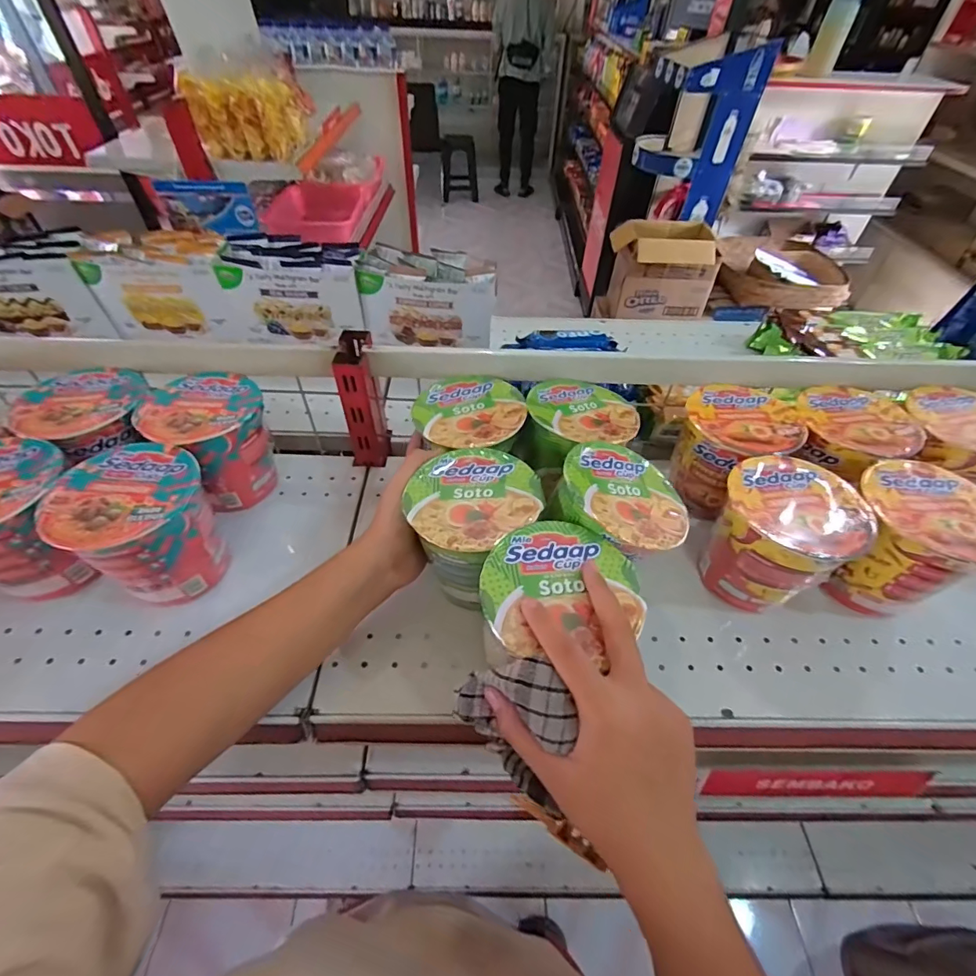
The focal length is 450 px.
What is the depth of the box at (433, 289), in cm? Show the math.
Edge pixels: (359, 296), (496, 296)
Actual size: about 19.0 cm
Apparent size = 496 - 359 = 137 px
Depth = focal length * actual size / apparent size = 450 * 19.0 / 137 = 62.4 cm
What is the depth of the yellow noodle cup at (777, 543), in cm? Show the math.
Edge pixels: (710, 534), (876, 533)
Actual size: about 14.7 cm
Apparent size = sqrt((876 - 710)^2 + (534 - 533)^2) = 166 px
Depth = focal length * actual size / apparent size = 450 * 14.7 / 166 = 39.8 cm
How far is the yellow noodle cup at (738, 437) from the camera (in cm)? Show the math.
Edge pixels: (680, 496), (792, 405)
Actual size: about 15.0 cm
Apparent size = sqrt((792 - 680)^2 + (496 - 405)^2) = 144 px
Depth = focal length * actual size / apparent size = 450 * 15.0 / 144 = 46.9 cm
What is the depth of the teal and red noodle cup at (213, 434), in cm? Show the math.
Edge pixels: (137, 431), (268, 432)
Actual size: about 13.6 cm
Apparent size = sqrt((268 - 137)^2 + (432 - 431)^2) = 131 px
Depth = focal length * actual size / apparent size = 450 * 13.6 / 131 = 46.7 cm
